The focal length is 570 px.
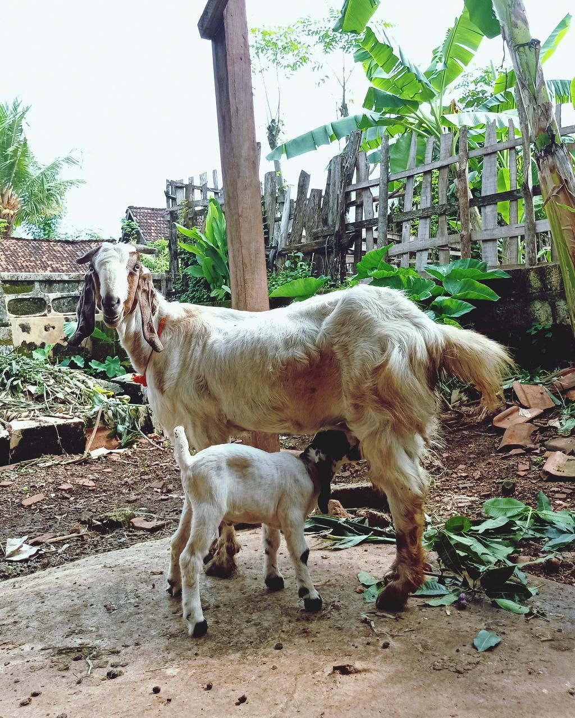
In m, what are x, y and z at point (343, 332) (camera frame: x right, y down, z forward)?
(0.27, -0.13, 2.77)

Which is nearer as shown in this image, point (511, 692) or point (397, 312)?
point (511, 692)

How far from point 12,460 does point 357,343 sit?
4.46 meters

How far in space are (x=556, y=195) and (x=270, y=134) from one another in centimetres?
2477

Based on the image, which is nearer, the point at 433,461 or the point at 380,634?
the point at 380,634

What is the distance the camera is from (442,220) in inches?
301

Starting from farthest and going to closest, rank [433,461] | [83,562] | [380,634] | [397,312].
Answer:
[433,461]
[83,562]
[397,312]
[380,634]

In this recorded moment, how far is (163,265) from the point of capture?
21516mm

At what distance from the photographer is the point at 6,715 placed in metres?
1.89

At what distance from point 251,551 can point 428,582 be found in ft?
3.73

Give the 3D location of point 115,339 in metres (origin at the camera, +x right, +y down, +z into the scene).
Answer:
(-2.60, -0.30, 8.59)

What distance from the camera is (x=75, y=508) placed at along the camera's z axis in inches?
187

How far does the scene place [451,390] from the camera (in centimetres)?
585

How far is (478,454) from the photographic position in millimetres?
4820

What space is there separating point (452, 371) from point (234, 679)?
5.25ft

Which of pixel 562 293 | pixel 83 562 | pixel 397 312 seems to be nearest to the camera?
pixel 397 312

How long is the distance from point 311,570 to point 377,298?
1.48 m

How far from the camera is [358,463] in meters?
5.16

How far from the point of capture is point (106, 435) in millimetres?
6418

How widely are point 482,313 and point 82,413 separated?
4602mm

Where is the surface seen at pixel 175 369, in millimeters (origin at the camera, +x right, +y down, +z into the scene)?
(-637, 59, 3227)

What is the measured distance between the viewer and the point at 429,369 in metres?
2.68

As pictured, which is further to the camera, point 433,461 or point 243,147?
point 433,461
